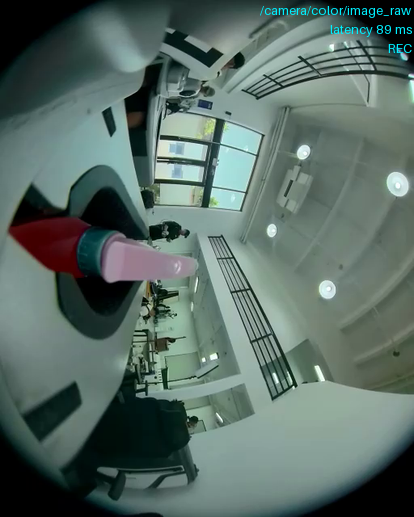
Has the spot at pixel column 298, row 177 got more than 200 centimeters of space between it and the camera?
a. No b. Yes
b. Yes

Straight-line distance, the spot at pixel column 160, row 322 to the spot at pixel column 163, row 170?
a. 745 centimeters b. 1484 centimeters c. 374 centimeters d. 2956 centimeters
a. 745 centimeters

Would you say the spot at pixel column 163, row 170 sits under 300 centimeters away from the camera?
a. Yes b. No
b. No

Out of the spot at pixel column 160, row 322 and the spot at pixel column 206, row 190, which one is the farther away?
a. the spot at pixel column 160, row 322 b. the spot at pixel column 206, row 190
a. the spot at pixel column 160, row 322

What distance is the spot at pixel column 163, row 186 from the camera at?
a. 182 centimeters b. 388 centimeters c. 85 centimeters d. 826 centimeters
b. 388 centimeters

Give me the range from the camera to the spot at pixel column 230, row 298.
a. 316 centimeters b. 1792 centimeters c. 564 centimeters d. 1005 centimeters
a. 316 centimeters

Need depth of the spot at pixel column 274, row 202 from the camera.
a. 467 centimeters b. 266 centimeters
a. 467 centimeters

